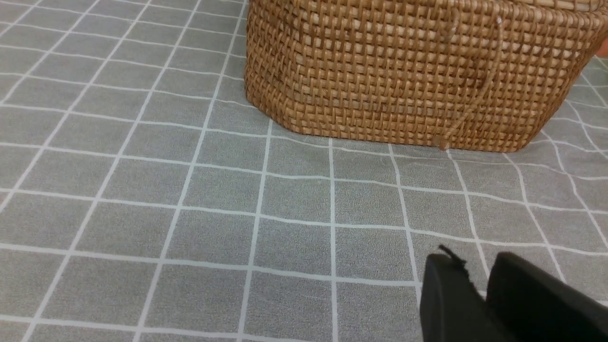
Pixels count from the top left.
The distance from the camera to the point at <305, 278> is 9.5 inches.
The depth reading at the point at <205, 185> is 11.0 inches.
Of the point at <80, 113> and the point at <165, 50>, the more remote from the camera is the point at <165, 50>.
